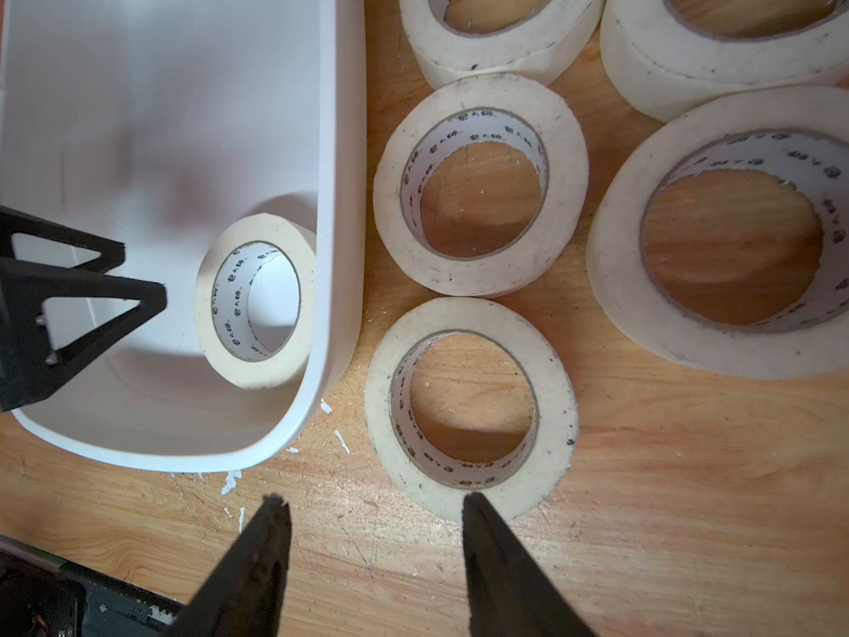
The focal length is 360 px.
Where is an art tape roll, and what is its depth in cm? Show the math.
Position in the image: (517, 481)
Endpoints: (378, 456), (561, 364)
Size in the image = √((561 − 378)² + (456 − 364)²) = 205 px
Actual size ≈ 11.2 cm
Depth = focal length × actual size / size in the image = 360 × 11.2 / 205 = 19.7 cm
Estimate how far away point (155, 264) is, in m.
0.351
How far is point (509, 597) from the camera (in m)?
0.065
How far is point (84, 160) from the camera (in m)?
0.368
